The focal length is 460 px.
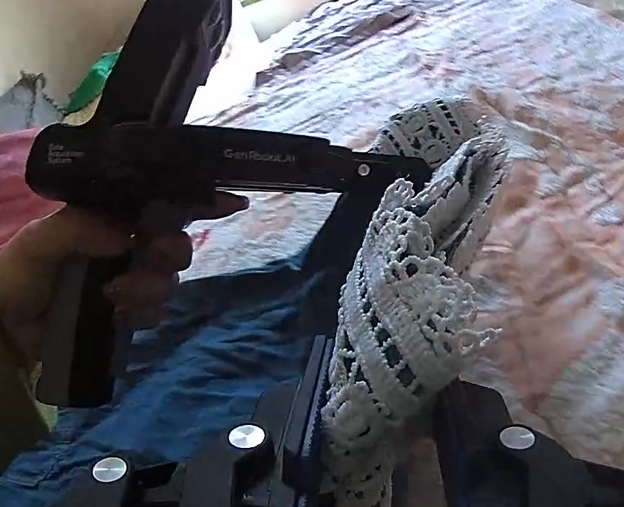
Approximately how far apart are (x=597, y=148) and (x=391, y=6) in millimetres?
778

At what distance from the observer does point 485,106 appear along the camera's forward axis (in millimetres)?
335

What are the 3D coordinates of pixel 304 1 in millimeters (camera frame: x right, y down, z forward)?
(-93, -1613, 2612)

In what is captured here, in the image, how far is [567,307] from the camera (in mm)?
175

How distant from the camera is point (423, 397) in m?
0.088

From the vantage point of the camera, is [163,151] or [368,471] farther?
[163,151]

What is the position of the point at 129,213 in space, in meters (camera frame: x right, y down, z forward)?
(-0.081, -0.017, 0.189)

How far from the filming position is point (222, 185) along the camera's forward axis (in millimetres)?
165

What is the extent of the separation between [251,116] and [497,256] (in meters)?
0.632

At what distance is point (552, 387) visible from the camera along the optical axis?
15.0 centimetres

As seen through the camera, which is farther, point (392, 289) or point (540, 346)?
point (540, 346)

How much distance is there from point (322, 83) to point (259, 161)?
0.584 m

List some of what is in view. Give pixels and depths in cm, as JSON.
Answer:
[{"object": "pants", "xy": [185, 366], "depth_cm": 27.1}]

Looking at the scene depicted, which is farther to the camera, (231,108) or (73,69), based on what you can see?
(73,69)

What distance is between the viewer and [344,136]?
18.31 inches

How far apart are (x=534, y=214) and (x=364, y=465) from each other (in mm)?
190

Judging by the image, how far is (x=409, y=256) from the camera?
0.103m

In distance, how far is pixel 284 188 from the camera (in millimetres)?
170
